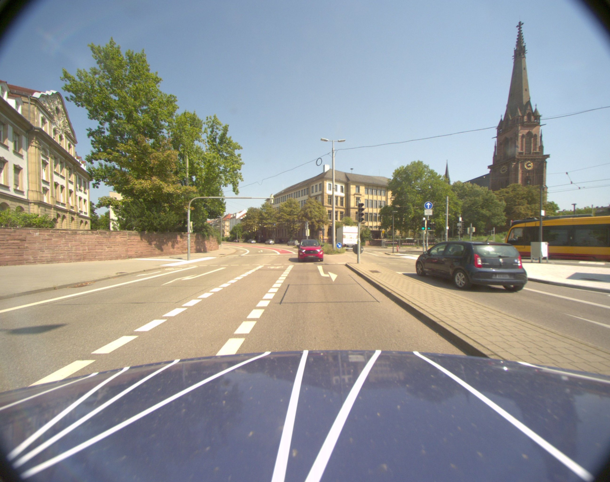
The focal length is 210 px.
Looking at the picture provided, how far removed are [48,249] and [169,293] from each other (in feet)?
44.2

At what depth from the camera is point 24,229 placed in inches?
527

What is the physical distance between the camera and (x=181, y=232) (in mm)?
24398

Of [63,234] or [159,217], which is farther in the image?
[159,217]

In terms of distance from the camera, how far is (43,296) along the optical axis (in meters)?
7.18

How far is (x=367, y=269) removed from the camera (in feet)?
36.5

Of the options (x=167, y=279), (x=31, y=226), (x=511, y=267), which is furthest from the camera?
(x=31, y=226)

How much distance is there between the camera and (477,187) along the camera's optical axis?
168 feet

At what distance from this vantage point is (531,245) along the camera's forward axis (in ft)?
43.5

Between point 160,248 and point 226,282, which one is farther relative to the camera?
point 160,248

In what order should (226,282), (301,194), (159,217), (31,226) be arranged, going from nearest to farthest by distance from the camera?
(226,282)
(31,226)
(159,217)
(301,194)

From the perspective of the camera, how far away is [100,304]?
5882mm

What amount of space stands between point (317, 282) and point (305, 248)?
6.49 meters

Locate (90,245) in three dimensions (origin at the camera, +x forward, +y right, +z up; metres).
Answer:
(15.30, -15.43, -0.17)

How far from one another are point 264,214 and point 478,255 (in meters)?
77.1

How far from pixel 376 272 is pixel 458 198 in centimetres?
5550

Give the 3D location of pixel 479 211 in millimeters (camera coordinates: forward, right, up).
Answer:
(49449, 39999, 7231)

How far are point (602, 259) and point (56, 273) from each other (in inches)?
1314

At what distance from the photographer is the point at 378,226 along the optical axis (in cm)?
5896

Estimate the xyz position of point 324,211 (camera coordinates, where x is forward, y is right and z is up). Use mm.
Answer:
(55480, 4776, 8244)

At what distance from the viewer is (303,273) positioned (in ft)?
36.1

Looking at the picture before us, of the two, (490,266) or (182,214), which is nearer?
(490,266)

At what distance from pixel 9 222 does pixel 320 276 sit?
1897 cm
